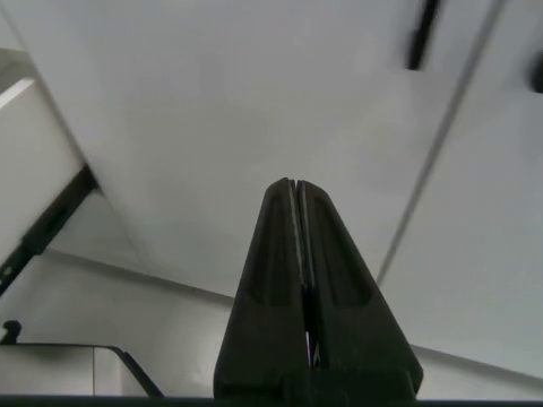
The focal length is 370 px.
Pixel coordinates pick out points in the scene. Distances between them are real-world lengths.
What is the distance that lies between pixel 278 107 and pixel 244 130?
4.6 cm

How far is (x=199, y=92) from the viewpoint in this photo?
1.097 ft

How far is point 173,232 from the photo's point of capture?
54.4 centimetres

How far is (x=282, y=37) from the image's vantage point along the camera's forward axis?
0.904ft

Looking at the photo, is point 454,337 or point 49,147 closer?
point 49,147

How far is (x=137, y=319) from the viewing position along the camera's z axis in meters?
0.718

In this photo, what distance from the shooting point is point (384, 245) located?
1.453 feet

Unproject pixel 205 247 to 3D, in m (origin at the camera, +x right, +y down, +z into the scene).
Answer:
(-0.099, 0.065, 0.552)

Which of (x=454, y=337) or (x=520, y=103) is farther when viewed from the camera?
(x=454, y=337)

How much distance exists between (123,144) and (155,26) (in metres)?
0.164

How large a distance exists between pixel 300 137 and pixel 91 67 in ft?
0.688

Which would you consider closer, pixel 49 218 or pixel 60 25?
pixel 60 25

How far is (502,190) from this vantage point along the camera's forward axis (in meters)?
0.340

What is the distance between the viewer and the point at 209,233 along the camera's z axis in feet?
1.698

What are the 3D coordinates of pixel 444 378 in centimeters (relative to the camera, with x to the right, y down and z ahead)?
(30.0, 30.4, 63.7)

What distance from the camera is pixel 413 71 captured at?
272 millimetres

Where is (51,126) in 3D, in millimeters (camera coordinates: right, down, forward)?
(-255, -90, 420)

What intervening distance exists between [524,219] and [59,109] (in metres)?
0.499

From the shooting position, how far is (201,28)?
286 mm

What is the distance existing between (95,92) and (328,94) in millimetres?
235

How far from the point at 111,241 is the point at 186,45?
419mm

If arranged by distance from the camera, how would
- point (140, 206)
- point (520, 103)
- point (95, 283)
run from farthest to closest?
point (95, 283) → point (140, 206) → point (520, 103)

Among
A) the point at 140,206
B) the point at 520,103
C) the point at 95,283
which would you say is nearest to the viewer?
the point at 520,103
